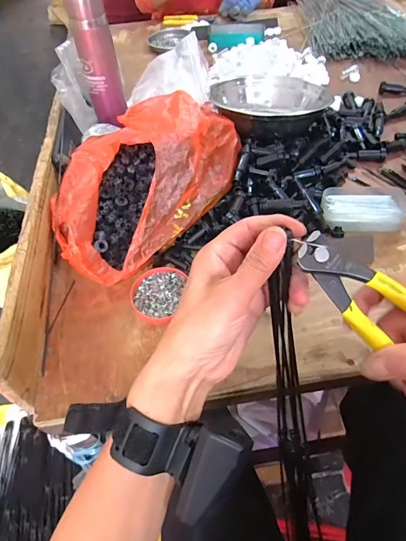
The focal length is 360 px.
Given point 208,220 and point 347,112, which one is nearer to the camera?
point 208,220

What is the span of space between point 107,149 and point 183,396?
0.420 m

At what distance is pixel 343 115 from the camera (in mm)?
738

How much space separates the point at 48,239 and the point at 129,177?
0.156 metres

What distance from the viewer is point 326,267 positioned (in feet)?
0.790

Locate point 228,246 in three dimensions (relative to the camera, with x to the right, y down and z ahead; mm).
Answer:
(18, -17, 257)

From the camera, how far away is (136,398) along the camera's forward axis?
0.802 ft

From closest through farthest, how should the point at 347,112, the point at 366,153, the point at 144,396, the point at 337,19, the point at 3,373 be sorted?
the point at 144,396, the point at 3,373, the point at 366,153, the point at 347,112, the point at 337,19

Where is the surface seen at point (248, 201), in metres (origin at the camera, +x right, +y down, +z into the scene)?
(0.067, -0.102, 0.525)

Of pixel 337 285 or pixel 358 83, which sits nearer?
pixel 337 285

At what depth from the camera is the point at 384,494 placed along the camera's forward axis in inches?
18.51

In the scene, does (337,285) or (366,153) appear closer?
(337,285)

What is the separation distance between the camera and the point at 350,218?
1.756ft

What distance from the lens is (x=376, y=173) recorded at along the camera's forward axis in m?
0.623

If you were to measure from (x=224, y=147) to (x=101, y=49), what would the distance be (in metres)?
0.319

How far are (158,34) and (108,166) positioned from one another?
76.3 cm

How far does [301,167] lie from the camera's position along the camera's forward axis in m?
0.612

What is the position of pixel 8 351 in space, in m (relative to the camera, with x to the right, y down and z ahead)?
(-0.196, 0.082, 0.361)

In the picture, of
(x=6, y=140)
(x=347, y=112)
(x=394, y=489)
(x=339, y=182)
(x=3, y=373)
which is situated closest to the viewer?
(x=3, y=373)

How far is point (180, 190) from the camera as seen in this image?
0.484 m

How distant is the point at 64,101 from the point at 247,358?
0.580 metres

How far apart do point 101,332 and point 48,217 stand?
190mm

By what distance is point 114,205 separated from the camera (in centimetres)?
54.2
